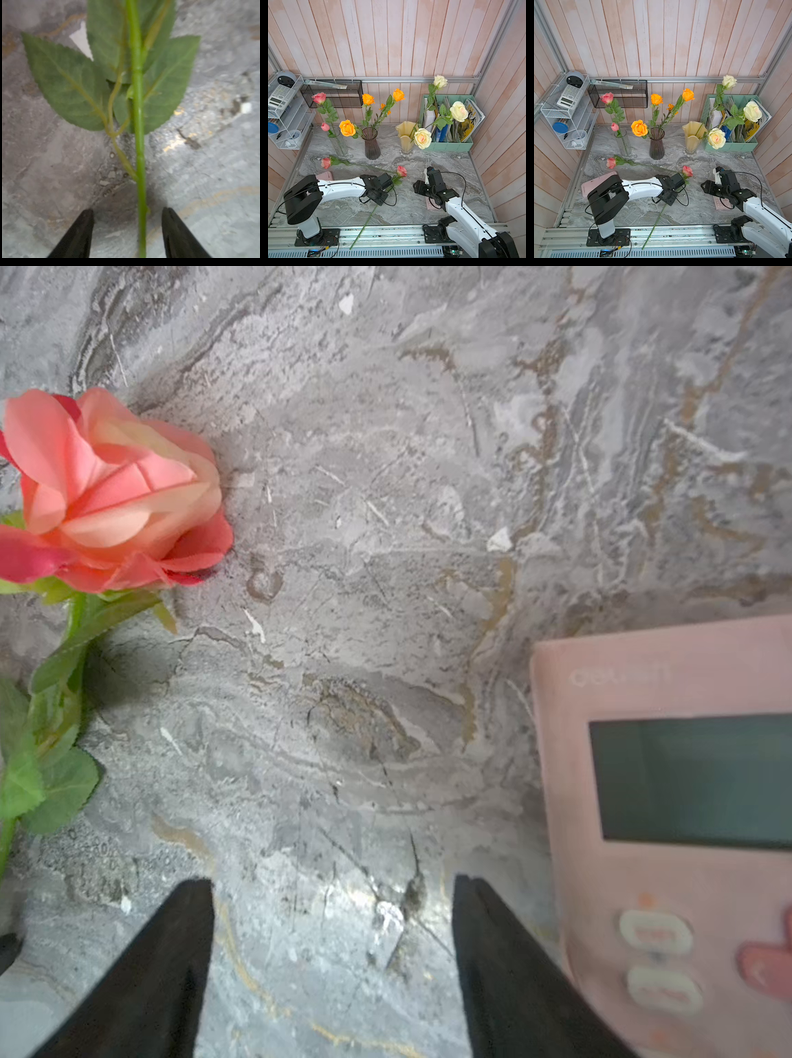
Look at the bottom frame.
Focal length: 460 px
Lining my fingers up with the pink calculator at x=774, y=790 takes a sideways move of 8 cm to the right.
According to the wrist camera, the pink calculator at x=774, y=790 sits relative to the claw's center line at 3 cm up.
